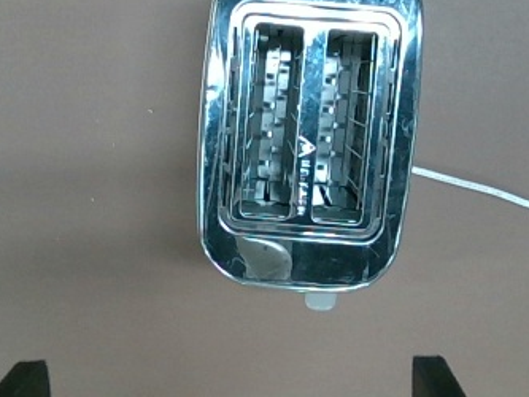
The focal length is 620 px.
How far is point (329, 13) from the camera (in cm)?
43.0
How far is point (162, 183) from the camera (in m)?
0.63
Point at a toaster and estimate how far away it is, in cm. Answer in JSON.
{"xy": [312, 135], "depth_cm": 45.1}
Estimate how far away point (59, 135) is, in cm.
62.2
